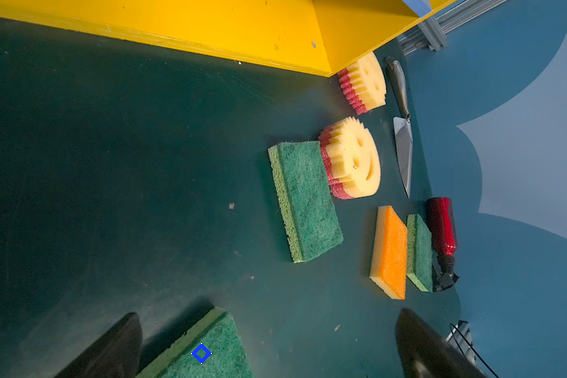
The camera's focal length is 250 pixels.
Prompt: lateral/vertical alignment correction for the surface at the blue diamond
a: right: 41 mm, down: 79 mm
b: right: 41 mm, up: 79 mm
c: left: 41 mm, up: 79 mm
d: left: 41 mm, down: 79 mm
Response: d: left: 41 mm, down: 79 mm

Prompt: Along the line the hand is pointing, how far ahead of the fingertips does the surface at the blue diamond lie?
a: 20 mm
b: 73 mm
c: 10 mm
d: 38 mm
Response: d: 38 mm

